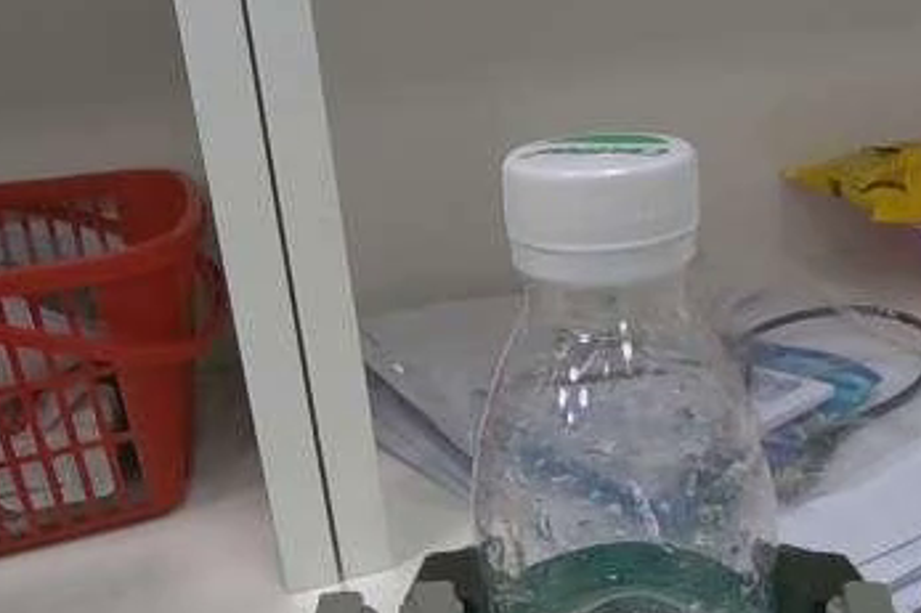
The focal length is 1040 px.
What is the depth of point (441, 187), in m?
0.565
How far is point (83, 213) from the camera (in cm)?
49.4
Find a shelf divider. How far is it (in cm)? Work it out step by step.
Position in the image: (264, 141)
Edges: (200, 144), (328, 120)
Span in pixels = √((328 − 200)² + (144 − 120)²) = 130 px
True span ≈ 3.7 cm
Distance from the camera = focal length × true span ÷ span in pixels = 1040 × 3.7 ÷ 130 = 29.6 cm
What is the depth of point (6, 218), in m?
0.485
